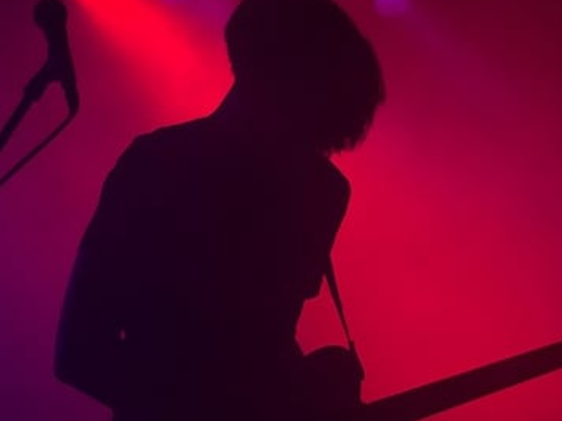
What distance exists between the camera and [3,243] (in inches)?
255

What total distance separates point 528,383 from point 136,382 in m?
5.45

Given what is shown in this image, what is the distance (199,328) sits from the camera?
139 cm

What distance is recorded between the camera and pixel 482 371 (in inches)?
83.8

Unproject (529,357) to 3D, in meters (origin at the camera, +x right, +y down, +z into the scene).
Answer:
(0.63, 0.37, 2.24)

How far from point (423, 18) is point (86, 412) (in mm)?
3711

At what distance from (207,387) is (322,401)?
9.4 inches

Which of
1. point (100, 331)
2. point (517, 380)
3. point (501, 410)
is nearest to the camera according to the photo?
point (100, 331)

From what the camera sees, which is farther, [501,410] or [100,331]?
[501,410]

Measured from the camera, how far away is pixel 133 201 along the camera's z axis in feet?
4.65

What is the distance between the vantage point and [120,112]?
662 cm

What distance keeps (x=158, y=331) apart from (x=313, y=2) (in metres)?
0.67

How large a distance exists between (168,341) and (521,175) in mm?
5591

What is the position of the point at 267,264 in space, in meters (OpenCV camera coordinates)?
(-0.02, 0.09, 1.49)

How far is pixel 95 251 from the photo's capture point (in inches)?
54.7

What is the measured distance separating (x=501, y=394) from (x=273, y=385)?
5155 mm

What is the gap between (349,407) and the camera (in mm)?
1574

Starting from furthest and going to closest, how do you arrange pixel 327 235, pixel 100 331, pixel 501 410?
pixel 501 410 > pixel 327 235 > pixel 100 331

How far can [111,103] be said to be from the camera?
662 centimetres

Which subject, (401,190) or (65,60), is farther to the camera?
(401,190)

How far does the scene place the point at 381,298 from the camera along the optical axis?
21.6 ft

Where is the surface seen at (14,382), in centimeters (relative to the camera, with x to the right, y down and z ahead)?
(-184, 119, 628)

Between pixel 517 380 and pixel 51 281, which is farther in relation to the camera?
pixel 51 281
